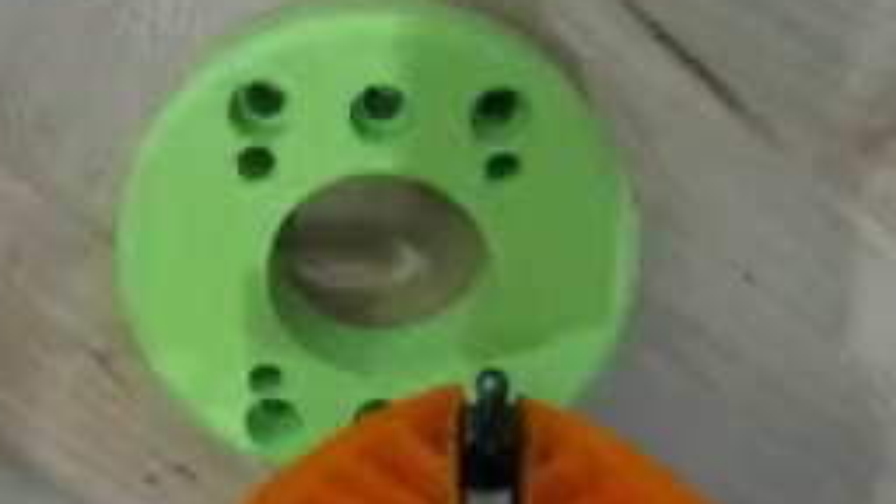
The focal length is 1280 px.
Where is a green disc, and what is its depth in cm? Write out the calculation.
Pixel: (383, 92)
Endpoints: (119, 267), (617, 165)
Size in the image = sqrt((617 - 119)^2 + (267 - 165)^2) = 508 px
True size: about 8.4 cm
Distance from the camera = focal length * true size / size in the image = 1280 * 8.4 / 508 = 21.2 cm
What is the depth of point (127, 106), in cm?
22.1
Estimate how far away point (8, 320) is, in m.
0.24
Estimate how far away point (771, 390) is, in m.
0.25
